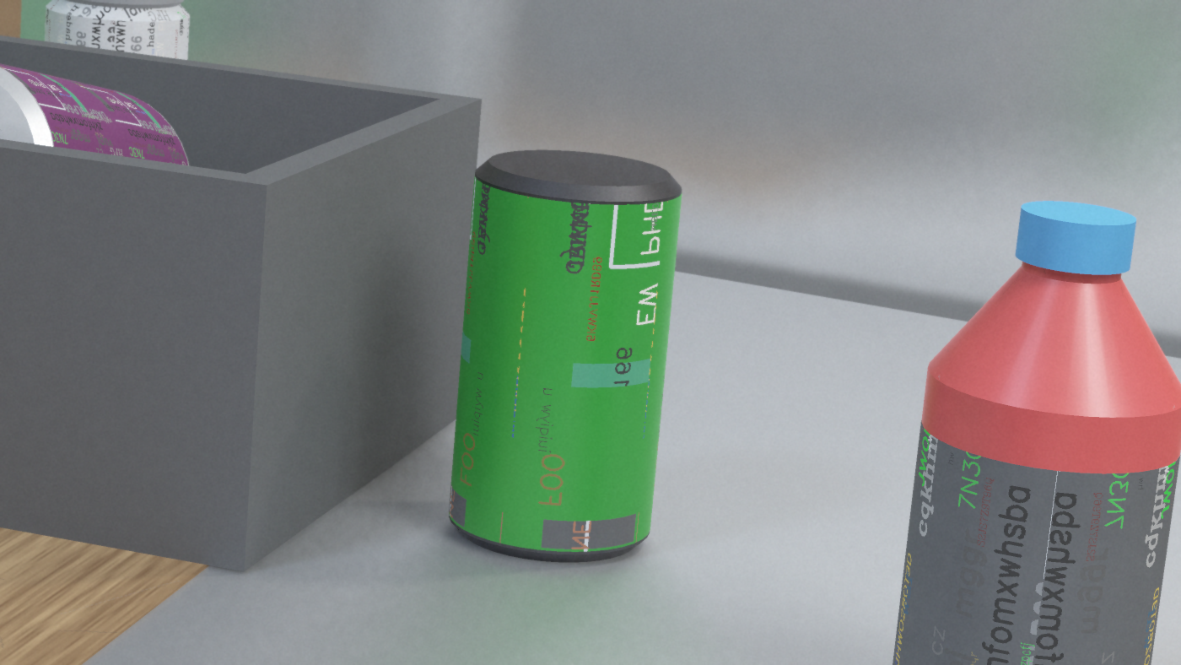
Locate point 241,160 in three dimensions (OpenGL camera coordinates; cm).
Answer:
(-12.8, 6.3, -103.4)

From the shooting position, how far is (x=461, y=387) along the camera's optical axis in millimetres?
899

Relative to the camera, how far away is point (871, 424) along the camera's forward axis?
1088 millimetres

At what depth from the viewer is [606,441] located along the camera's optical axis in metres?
0.88

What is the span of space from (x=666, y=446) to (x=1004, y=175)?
0.32m

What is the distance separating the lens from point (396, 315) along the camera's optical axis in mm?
959

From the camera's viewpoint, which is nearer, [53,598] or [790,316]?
[53,598]

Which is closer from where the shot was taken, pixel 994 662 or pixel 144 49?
pixel 994 662

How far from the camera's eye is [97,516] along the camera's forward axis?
0.87 metres

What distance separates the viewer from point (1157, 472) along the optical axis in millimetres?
726

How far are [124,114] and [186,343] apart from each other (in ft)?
0.47

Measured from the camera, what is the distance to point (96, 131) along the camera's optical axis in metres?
0.93

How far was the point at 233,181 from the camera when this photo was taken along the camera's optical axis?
83.0cm

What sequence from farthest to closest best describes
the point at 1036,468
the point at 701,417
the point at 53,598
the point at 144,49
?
the point at 144,49, the point at 701,417, the point at 53,598, the point at 1036,468

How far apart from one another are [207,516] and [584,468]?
0.12 metres

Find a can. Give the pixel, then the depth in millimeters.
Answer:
(563, 354), 872 millimeters

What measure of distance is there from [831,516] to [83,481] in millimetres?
260

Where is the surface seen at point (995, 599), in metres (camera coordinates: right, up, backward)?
(0.105, -0.069, -0.727)
